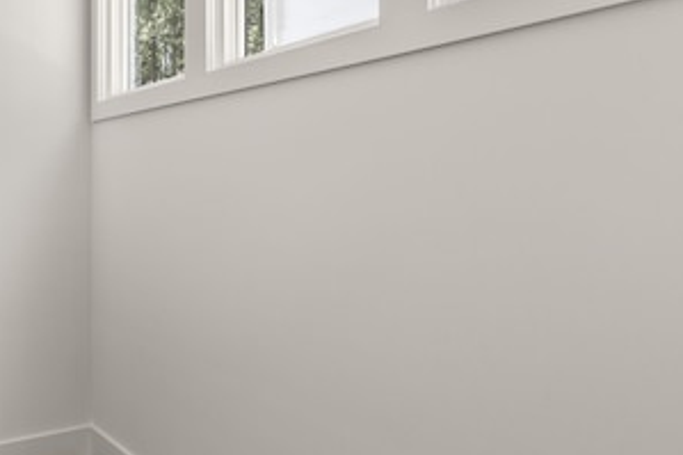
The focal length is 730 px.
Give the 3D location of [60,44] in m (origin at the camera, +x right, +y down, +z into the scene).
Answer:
(-1.26, -0.82, 3.09)

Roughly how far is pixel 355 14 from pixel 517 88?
645 mm

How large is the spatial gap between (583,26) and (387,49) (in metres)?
0.49

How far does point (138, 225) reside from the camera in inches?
113

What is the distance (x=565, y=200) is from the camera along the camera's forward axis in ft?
4.78

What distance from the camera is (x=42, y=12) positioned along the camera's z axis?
119 inches

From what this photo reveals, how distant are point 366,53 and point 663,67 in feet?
2.35

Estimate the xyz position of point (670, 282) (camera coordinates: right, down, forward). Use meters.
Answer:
(0.53, 0.09, 1.33)

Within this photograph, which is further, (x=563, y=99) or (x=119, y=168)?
(x=119, y=168)

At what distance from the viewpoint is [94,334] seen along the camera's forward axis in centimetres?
322

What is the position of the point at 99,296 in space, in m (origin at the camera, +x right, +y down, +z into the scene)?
(-1.09, 0.31, 3.18)

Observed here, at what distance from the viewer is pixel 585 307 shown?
1439mm

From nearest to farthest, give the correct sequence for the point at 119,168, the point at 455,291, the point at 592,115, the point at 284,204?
the point at 592,115, the point at 455,291, the point at 284,204, the point at 119,168

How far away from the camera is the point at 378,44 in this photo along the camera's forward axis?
180 centimetres

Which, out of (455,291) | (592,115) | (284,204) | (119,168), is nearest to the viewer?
(592,115)

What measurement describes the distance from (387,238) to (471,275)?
0.26 m

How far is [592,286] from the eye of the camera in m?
1.43

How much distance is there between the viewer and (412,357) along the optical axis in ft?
5.80

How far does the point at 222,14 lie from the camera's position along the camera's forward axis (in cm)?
248

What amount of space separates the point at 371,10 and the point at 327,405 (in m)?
1.06

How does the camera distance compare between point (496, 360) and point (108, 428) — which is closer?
point (496, 360)

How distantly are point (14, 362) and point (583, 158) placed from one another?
2564 millimetres

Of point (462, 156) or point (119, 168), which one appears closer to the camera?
point (462, 156)
